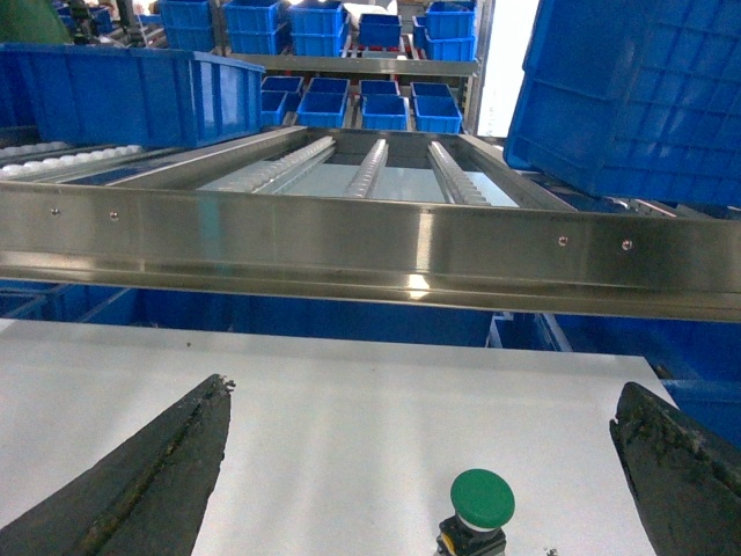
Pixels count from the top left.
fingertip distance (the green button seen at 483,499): 20.5 centimeters
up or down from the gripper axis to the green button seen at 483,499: down
